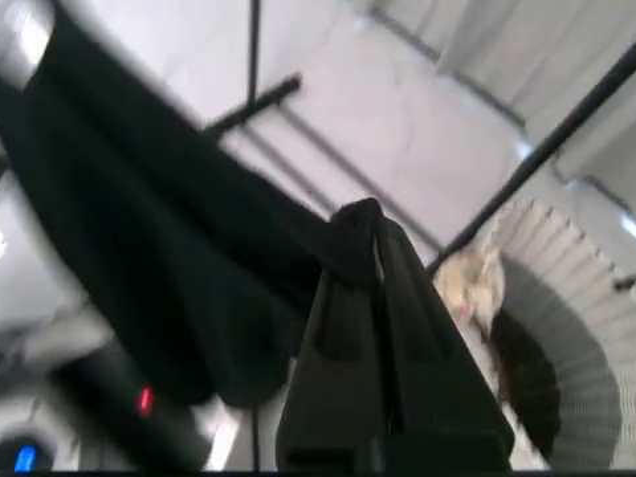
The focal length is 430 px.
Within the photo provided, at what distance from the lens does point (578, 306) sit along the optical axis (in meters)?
0.802

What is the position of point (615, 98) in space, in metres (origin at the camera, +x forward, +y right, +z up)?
(1.209, 0.860, 0.404)

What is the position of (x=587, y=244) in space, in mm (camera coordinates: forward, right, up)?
(732, 470, -10)

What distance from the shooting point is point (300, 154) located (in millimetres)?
1288

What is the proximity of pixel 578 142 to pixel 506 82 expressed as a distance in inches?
12.14

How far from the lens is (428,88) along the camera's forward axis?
1.501 meters

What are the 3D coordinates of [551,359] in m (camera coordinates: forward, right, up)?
(0.909, 0.505, -0.262)

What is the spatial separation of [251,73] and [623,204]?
1.254 metres

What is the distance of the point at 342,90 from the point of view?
56.38 inches

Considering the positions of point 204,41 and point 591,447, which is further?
point 204,41

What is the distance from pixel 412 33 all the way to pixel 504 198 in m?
1.017

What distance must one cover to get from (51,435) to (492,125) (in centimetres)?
147.7

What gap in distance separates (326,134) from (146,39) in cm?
66.2

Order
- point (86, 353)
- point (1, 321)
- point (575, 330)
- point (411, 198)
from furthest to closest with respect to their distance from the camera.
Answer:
1. point (411, 198)
2. point (1, 321)
3. point (575, 330)
4. point (86, 353)

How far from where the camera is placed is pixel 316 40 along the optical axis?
1518 mm

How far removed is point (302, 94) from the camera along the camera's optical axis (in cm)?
139.4

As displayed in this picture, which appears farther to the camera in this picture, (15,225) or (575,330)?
(15,225)

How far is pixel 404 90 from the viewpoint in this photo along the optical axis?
58.17 inches

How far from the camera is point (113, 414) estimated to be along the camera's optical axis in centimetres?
68.9

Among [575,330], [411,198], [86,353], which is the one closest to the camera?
[86,353]

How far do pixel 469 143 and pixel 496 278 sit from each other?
3.096 ft

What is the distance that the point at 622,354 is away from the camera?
0.741m

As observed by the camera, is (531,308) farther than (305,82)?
No
